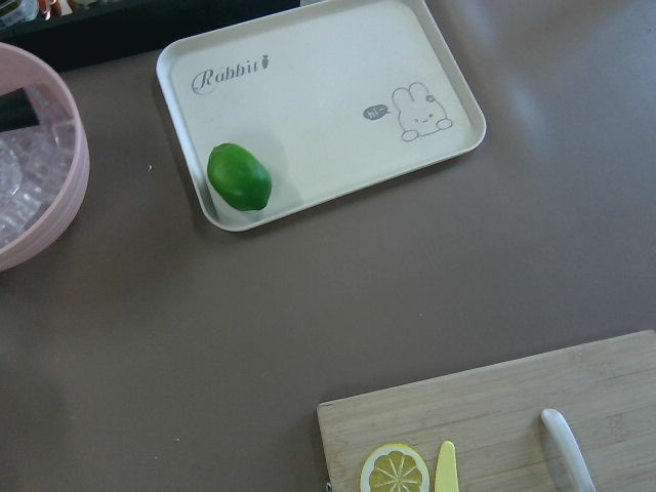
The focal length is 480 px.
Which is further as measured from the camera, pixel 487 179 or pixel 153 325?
pixel 487 179

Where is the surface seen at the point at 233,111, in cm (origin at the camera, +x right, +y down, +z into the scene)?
(-9.9, -14.3, 49.8)

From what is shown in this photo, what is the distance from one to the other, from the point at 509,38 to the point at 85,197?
1.629 feet

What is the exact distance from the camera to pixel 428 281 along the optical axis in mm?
466

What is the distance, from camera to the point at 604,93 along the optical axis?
0.543 meters

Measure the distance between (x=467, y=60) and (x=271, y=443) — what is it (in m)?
0.454

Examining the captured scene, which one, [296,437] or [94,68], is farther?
[94,68]

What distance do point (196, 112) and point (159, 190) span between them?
93 millimetres

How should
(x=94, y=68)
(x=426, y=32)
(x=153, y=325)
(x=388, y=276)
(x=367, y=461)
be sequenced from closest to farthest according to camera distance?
(x=367, y=461)
(x=153, y=325)
(x=388, y=276)
(x=94, y=68)
(x=426, y=32)

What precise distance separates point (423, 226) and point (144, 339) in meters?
0.288

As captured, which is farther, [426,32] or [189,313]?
[426,32]

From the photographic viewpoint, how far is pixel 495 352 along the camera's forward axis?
45.2 cm

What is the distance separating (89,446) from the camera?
401 mm

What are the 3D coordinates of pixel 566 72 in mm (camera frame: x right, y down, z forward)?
(275, -203, 547)

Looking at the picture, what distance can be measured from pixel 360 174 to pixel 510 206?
161 mm

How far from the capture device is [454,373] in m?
0.443

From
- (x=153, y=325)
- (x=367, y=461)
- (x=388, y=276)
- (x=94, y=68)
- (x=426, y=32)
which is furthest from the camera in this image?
(x=426, y=32)

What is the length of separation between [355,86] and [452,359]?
0.991 feet

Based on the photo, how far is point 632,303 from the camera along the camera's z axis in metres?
0.477

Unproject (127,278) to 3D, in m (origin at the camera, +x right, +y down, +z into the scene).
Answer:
(-0.187, 0.028, 0.443)

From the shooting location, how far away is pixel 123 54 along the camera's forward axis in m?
0.505

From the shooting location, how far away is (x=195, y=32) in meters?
0.517

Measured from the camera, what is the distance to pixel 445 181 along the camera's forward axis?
497 mm
